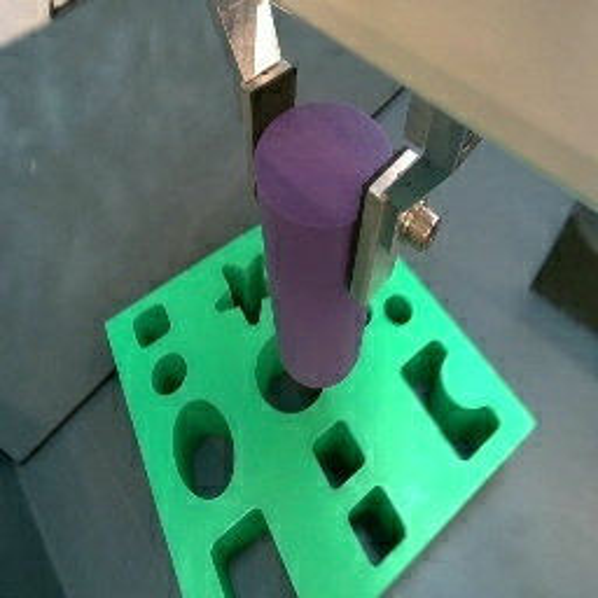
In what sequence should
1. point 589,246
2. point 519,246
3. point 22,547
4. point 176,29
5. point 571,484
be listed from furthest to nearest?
point 519,246 → point 176,29 → point 589,246 → point 571,484 → point 22,547

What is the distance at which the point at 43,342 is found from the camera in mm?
296

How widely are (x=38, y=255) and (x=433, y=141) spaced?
1.020 ft

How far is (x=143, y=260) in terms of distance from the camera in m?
0.34

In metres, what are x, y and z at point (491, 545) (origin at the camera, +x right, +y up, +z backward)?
(0.140, -0.128, -0.254)

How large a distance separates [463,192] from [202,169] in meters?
0.29

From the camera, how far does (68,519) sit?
0.27 m

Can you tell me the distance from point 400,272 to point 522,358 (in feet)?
0.41

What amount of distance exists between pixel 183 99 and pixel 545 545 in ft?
1.33

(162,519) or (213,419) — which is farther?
(213,419)

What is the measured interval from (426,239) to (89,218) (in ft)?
0.97

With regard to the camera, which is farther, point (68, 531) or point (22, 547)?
point (68, 531)

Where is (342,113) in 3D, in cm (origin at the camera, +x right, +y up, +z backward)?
(1.9, 5.2, -13.5)

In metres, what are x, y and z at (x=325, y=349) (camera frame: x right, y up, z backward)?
(0.015, -0.016, -0.167)

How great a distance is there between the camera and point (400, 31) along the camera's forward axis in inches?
2.39

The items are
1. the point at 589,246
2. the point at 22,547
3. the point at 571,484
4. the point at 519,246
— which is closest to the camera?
the point at 22,547

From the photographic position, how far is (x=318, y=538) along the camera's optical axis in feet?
0.71

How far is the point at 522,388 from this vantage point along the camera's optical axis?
305mm

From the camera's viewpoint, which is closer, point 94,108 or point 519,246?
point 94,108

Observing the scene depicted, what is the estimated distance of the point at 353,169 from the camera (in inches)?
4.90

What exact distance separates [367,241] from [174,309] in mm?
218

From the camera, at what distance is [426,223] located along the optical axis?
0.359ft

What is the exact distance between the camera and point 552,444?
0.930 feet
